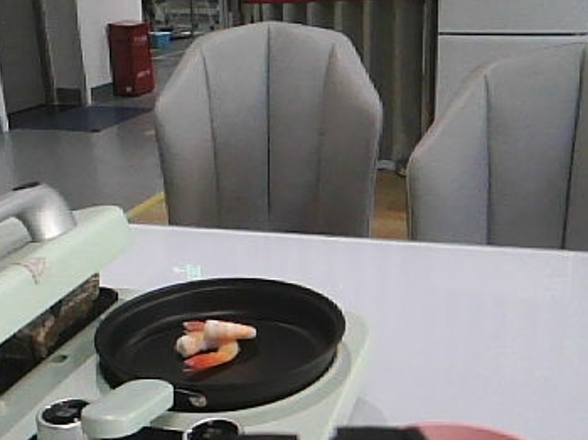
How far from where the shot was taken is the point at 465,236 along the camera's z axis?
52.64 inches

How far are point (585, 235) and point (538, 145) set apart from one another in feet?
0.527

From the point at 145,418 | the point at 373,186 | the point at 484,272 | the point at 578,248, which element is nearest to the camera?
the point at 145,418

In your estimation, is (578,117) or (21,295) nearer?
(21,295)

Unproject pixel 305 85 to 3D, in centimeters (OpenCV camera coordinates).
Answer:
(2.6, -29.7, 185.1)

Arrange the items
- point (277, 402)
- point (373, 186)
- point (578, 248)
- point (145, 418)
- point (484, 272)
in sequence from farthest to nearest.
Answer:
point (373, 186) → point (578, 248) → point (484, 272) → point (277, 402) → point (145, 418)

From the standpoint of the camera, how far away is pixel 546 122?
4.390 ft

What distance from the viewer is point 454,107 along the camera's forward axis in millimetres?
1342

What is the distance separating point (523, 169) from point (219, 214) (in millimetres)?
774

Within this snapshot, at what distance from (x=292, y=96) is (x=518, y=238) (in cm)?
69.9

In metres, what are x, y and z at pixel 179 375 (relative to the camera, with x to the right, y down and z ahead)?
(-0.074, 0.100, 0.528)

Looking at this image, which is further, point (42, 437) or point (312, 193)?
point (312, 193)

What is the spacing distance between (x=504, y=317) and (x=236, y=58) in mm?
1260

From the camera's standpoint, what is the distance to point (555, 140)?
4.386ft

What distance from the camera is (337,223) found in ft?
6.090

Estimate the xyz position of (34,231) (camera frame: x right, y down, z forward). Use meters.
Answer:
(-0.173, 0.008, 0.556)

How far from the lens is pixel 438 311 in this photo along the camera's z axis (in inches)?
29.66

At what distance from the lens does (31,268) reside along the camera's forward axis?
1.688 feet

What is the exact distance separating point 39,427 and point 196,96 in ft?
4.736

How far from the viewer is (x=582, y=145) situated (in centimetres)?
132.3

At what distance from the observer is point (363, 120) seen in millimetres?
1751

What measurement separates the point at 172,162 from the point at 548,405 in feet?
4.318

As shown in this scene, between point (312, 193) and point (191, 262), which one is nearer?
point (191, 262)
